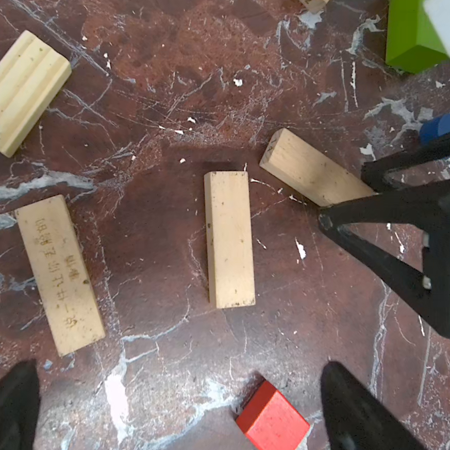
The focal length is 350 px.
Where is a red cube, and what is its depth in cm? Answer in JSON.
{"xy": [273, 425], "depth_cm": 20.1}
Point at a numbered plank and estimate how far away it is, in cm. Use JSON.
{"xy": [53, 250], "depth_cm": 18.5}
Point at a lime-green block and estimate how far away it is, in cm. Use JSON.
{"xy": [414, 51], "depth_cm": 24.8}
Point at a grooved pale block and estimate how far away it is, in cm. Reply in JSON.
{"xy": [1, 113], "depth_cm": 18.6}
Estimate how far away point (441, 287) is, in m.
0.148
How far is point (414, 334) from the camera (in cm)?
24.7
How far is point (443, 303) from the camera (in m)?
0.150
